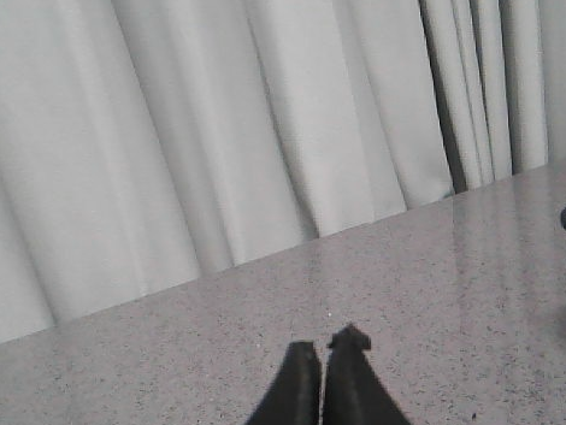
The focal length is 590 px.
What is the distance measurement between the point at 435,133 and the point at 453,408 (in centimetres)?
50.7

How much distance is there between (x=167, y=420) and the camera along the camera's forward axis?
1.405 ft

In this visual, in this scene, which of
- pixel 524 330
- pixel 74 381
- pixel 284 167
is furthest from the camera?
pixel 284 167

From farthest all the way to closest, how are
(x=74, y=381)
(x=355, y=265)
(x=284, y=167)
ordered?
(x=284, y=167) → (x=355, y=265) → (x=74, y=381)

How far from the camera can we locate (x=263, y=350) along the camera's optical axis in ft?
1.62

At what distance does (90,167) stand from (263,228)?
200 mm

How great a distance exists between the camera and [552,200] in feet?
2.28

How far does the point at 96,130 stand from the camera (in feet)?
1.99

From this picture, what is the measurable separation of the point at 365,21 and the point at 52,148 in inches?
15.66

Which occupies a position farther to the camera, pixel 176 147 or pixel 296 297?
pixel 176 147

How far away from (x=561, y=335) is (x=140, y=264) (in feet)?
1.39

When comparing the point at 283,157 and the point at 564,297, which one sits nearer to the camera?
the point at 564,297

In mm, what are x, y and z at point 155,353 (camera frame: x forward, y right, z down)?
(530, -111, 123)

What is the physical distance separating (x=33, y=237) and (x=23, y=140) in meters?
0.10

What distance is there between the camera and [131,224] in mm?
636

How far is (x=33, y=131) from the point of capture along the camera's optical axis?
0.62 meters

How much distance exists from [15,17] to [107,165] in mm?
160

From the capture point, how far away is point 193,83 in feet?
2.10

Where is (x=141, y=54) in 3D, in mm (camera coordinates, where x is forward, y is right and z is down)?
(643, -149, -166)

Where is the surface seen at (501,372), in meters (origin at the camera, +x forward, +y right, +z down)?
(0.398, 0.149, 0.109)

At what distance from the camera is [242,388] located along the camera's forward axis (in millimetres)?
447

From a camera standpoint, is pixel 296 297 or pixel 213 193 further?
pixel 213 193

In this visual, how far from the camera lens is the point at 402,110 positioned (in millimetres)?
789
